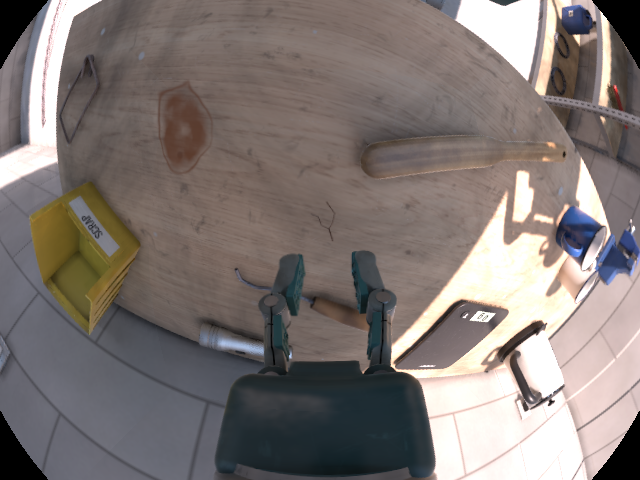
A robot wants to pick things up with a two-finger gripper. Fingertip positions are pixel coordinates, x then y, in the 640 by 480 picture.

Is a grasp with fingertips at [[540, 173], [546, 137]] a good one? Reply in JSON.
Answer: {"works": false, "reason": "off_balance"}

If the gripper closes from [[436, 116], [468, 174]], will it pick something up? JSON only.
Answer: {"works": true}

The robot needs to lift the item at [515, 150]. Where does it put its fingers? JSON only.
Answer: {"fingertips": [[476, 173], [481, 121]]}

